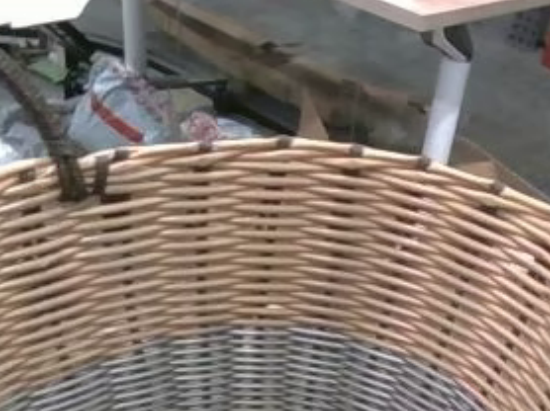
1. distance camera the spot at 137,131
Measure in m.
2.10
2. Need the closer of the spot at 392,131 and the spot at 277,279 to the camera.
spot at 277,279
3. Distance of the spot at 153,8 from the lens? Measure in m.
2.88
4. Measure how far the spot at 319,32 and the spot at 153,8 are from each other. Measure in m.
0.69
